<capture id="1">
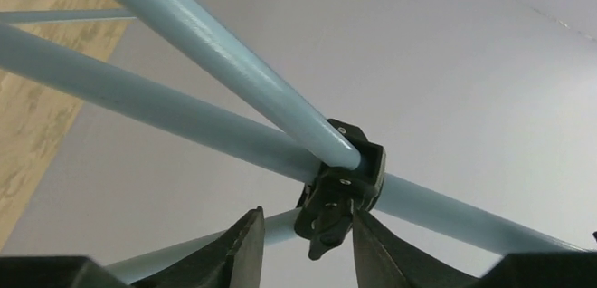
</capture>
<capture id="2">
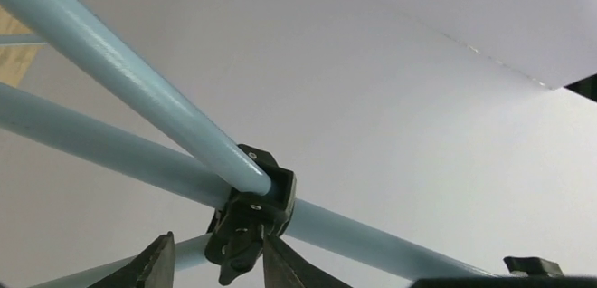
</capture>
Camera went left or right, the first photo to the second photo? right
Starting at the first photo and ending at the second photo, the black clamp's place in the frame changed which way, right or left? left
